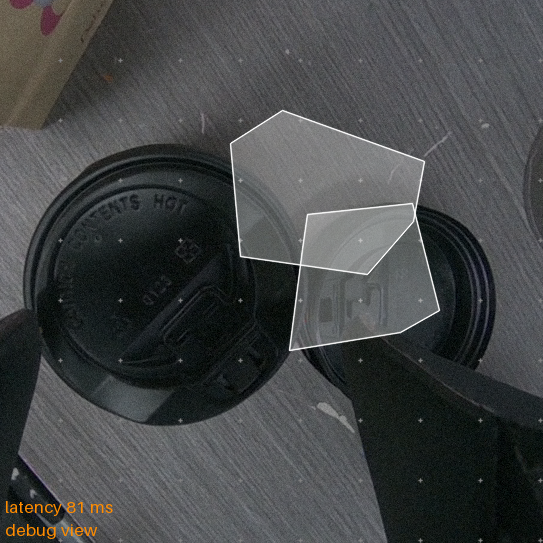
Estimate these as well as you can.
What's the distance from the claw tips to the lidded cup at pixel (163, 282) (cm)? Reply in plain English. My estimate: 1.5 cm.
